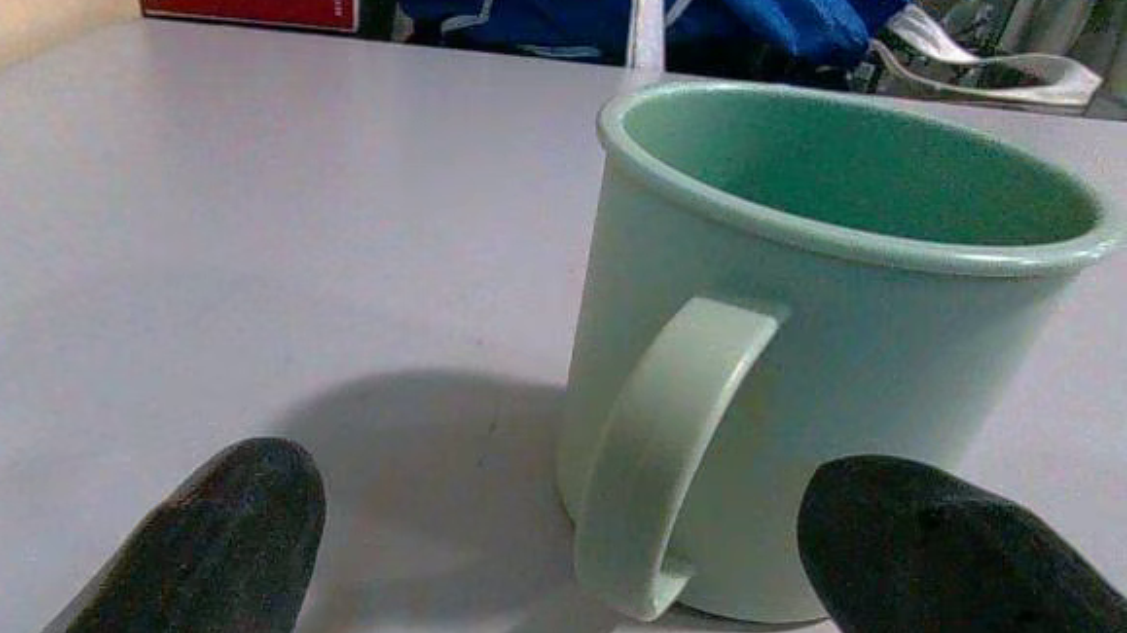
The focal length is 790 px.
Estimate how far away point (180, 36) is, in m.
0.484
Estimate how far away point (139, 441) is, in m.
0.180
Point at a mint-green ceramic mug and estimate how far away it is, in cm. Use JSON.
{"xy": [826, 273], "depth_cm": 10.9}
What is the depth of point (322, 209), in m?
0.297
